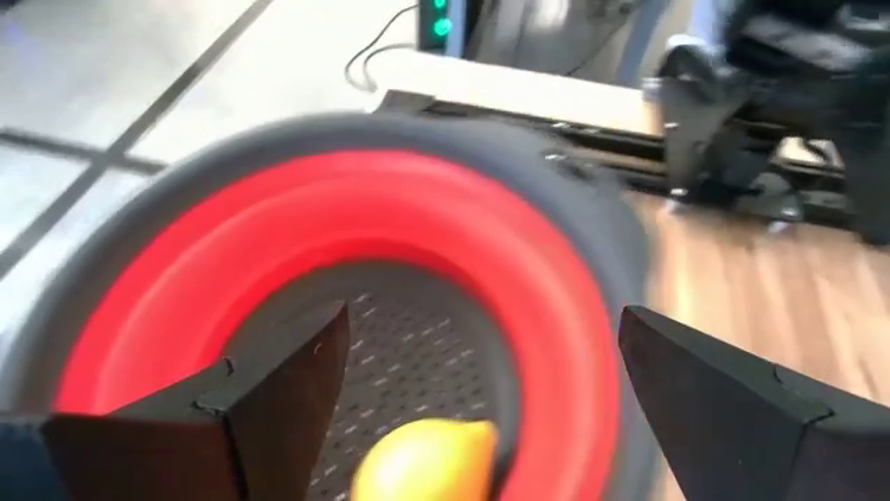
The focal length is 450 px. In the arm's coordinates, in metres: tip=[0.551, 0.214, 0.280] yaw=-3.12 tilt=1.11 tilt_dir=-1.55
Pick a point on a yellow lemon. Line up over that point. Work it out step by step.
Yellow lemon: pixel (427, 464)
Where the gripper would land: (477, 440)
Offset right in the picture ≈ -0.017 m
Offset up in the picture ≈ -0.010 m
Picture right, in the arm's axes = (cos(yaw), sin(yaw)) = (cos(-3.12), sin(-3.12)) = (-1.000, -0.022)
Picture up, in the arm's axes = (-sin(yaw), cos(yaw)) = (0.022, -1.000)
Move = offset right * picture right + offset up * picture up = -0.017 * (-1.000, -0.022) + (-0.010) * (0.022, -1.000) = (0.017, 0.010) m
New position = tip + move = (0.551, 0.214) + (0.017, 0.010) = (0.568, 0.224) m
Distance to move = sqrt(0.017^2 + 0.010^2) = 0.01972 m
Lined up before the move (within 0.02 m)? 0.01972 < 0.02, so yes
